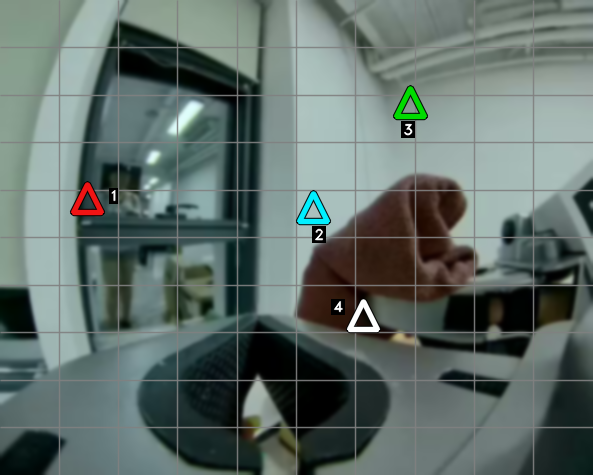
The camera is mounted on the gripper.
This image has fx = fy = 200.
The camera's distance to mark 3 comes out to 175.6cm.
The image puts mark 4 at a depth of 12.3cm.
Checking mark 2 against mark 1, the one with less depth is mark 1.
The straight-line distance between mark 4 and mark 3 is 241.2cm.
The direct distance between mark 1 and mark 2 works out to 90.3cm.
